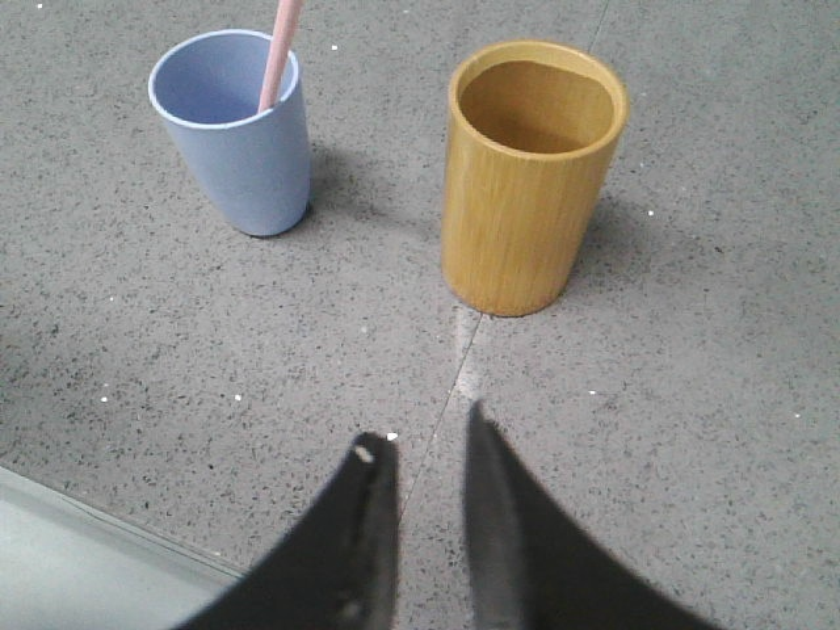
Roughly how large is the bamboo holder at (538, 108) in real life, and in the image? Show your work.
Physical span ≈ 14.7 cm
Edge pixels: (464, 301), (558, 45)
Span in pixels = √((558 - 464)² + (301 - 45)²) = 273 px
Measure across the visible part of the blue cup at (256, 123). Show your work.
Physical span ≈ 7.1 cm
Edge pixels: (187, 162), (302, 99)
Span in pixels = √((302 - 187)² + (162 - 99)²) = 131 px
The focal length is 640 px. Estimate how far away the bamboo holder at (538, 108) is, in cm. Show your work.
Depth = focal length × physical span / span in pixels = 640 × 14.7 / 273 = 34.5 cm
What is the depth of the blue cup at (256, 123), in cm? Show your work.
Depth = focal length × physical span / span in pixels = 640 × 7.1 / 131 = 34.7 cm
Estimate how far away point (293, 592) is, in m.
0.068
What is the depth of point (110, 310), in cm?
39.3
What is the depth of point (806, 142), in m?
0.463
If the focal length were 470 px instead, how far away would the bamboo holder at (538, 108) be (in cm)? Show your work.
Depth = focal length × physical span / span in pixels = 470 × 14.7 / 273 = 25.3 cm
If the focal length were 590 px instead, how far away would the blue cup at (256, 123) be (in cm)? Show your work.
Depth = focal length × physical span / span in pixels = 590 × 7.1 / 131 = 32.0 cm
